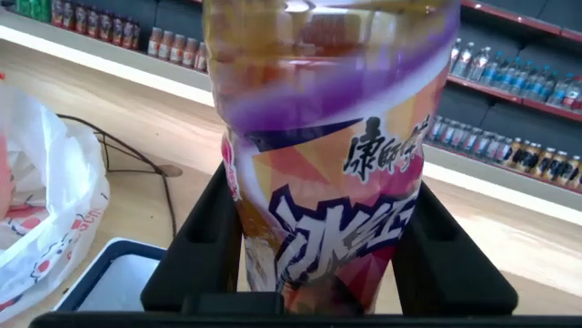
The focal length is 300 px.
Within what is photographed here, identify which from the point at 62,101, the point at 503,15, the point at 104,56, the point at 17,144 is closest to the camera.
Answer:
the point at 17,144

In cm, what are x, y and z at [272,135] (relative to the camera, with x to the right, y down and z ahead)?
(-0.4, -0.6, 6.5)

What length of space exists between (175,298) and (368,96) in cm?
5.8

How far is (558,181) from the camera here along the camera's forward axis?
149.8cm

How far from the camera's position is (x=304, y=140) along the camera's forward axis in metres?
0.064

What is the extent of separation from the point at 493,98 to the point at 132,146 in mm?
1834

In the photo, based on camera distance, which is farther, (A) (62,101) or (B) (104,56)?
(A) (62,101)

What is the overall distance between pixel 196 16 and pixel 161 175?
1.502 metres

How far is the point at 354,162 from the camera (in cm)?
6.6

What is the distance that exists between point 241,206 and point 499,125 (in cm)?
203.7

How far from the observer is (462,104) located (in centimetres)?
170.8

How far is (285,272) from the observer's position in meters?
0.088

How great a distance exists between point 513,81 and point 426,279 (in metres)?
1.946

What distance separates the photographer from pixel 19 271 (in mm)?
270

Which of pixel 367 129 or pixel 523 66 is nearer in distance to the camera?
pixel 367 129

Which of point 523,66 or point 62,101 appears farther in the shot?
point 523,66

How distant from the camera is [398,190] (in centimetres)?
7.4

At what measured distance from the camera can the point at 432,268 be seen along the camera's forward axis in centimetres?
7.2

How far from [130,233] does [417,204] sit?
0.385m

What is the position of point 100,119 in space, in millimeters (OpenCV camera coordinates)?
(-370, -85, 581)

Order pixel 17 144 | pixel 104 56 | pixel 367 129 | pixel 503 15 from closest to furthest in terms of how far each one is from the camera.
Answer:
pixel 367 129 < pixel 17 144 < pixel 104 56 < pixel 503 15

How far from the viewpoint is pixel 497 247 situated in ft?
1.705

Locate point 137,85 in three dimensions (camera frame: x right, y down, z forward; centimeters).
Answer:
(-28.0, -14.3, 54.7)
